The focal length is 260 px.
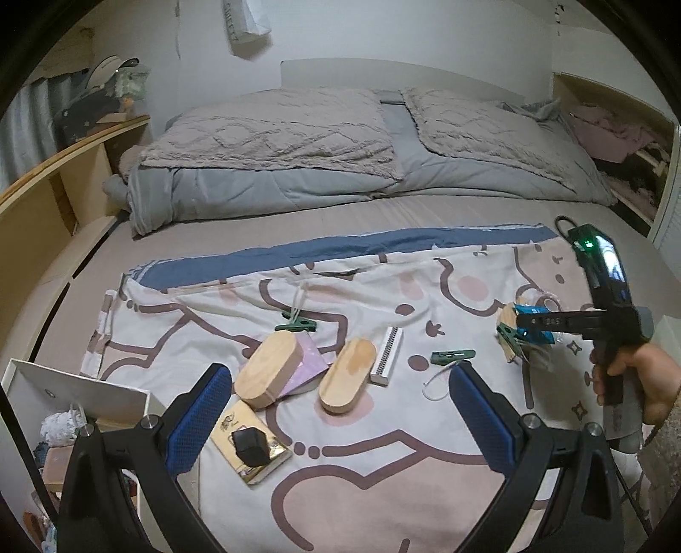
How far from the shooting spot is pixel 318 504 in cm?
17.7

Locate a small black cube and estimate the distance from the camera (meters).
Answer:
(251, 445), 0.183 meters

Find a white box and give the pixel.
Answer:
(85, 394)

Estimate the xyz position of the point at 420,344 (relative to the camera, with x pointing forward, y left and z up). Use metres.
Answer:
(0.303, -0.100, -0.064)

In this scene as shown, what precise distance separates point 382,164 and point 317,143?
175 millimetres

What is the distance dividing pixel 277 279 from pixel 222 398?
0.918 feet

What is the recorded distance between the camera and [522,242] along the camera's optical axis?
0.454 m

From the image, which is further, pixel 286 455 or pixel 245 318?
pixel 245 318

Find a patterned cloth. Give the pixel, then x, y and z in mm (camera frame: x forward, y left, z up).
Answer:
[383,460], at (208, -43, -160)

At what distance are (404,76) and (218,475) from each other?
124.9 centimetres

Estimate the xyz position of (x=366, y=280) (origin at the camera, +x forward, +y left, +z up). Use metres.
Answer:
(0.365, -0.039, 0.015)

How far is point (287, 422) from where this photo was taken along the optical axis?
0.796ft

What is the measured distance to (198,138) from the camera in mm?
511

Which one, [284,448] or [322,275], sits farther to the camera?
[322,275]

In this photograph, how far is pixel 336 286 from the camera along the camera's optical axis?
14.16 inches

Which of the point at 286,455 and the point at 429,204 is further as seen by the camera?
the point at 429,204

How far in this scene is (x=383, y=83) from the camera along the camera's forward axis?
2.540 ft

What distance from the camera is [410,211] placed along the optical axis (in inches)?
23.49

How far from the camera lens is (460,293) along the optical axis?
0.359 meters

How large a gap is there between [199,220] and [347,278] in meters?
0.455

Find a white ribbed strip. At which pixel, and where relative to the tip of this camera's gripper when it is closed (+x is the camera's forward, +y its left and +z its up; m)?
(387, 355), offset (0.147, -0.055, -0.036)

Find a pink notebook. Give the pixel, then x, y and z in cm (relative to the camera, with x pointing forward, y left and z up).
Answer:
(309,366), at (27.5, 3.2, -8.1)
